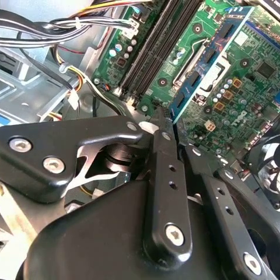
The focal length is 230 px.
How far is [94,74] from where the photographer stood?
298 mm

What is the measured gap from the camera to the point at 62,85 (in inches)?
9.57

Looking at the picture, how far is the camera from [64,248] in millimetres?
57

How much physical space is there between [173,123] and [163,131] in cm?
2.5

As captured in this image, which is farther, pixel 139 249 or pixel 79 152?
pixel 79 152

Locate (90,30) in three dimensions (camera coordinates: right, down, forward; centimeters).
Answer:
(-6.1, -13.5, 28.5)

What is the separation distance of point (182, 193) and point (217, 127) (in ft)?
0.871

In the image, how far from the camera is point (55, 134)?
8.7 cm

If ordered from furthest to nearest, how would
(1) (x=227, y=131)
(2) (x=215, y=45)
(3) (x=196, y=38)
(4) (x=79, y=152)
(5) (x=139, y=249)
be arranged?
(1) (x=227, y=131), (3) (x=196, y=38), (2) (x=215, y=45), (4) (x=79, y=152), (5) (x=139, y=249)

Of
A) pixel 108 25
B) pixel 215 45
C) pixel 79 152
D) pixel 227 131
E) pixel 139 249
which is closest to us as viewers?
pixel 139 249

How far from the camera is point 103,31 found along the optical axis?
0.280m

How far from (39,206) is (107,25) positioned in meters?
0.202

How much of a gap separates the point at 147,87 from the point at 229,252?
253mm

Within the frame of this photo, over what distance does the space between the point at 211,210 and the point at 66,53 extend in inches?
10.99

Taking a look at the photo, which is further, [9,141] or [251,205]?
[251,205]

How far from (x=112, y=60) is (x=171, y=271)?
0.867 feet

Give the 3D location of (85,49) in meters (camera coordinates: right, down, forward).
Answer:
(-0.070, -0.115, 0.294)

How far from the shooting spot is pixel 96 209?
71 mm

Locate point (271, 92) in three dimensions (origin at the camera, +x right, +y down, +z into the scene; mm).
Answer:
(175, -64, 300)

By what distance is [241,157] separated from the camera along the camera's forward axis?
1.035ft

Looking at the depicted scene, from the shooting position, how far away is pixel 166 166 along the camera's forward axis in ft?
0.315

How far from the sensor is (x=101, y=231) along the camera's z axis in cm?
6.5

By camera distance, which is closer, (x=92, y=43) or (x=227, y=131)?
(x=92, y=43)
